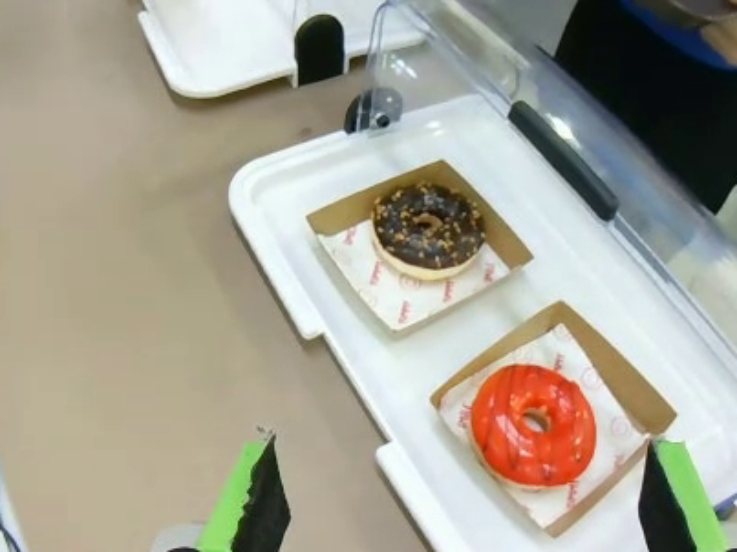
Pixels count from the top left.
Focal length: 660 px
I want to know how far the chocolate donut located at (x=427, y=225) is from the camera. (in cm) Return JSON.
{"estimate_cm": 53.8}
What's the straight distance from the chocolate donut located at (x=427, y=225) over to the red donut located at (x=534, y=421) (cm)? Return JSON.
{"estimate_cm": 18.4}
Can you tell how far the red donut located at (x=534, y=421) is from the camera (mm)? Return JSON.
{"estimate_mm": 446}
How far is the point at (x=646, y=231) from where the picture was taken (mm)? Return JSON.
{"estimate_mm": 342}
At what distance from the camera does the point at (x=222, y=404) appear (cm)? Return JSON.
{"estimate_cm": 47.2}
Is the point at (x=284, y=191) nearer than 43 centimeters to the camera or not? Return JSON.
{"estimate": false}
